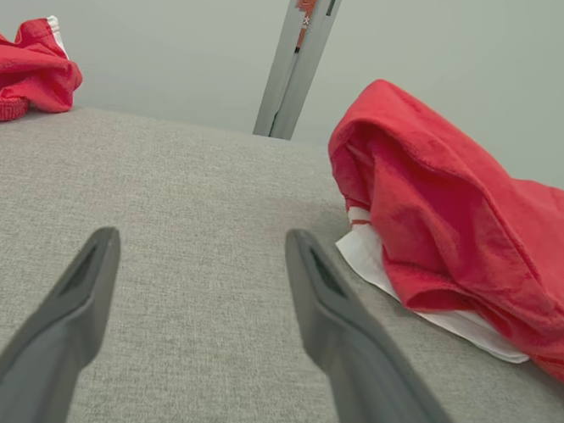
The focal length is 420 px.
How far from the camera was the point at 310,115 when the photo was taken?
781 mm

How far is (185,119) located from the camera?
72.1cm

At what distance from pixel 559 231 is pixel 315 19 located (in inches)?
20.94

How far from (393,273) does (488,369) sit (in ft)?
0.237

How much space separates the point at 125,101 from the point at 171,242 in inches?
20.03

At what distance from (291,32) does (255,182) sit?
0.429 m

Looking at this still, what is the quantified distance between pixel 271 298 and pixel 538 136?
34.21 inches

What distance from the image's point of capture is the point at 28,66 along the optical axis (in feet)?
1.079

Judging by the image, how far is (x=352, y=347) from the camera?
7.6 cm

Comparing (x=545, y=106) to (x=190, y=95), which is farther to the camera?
(x=545, y=106)

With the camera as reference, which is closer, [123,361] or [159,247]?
[123,361]

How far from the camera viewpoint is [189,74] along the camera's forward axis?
67.8cm

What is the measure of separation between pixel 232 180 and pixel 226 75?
1.352ft

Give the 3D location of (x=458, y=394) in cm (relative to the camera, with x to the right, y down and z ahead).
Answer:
(9.1, 9.6, 23.7)

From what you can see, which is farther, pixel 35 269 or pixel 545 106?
pixel 545 106

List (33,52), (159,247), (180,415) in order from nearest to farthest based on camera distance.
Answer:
(180,415) → (159,247) → (33,52)

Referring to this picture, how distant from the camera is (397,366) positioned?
0.238 ft

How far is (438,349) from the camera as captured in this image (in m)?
0.259

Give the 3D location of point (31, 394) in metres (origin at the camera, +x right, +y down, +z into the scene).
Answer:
(-0.039, 0.029, 0.058)

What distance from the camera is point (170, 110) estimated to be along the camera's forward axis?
704mm

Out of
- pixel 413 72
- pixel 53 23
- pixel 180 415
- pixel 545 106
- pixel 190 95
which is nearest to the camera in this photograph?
pixel 180 415

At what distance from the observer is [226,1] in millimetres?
632

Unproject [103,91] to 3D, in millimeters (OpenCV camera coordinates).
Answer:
(-296, -206, 656)
